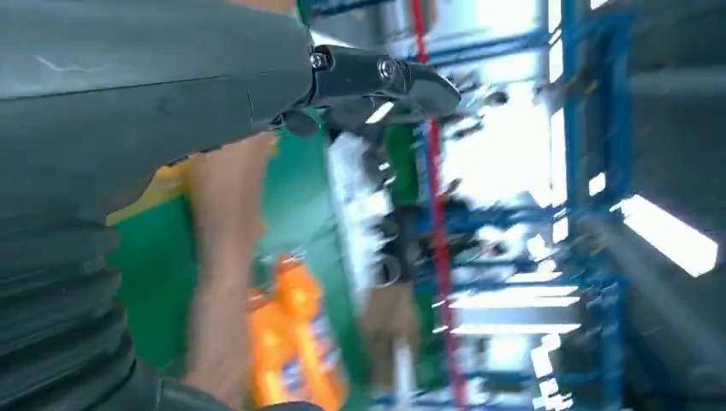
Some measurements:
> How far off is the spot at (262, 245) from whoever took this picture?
0.586m
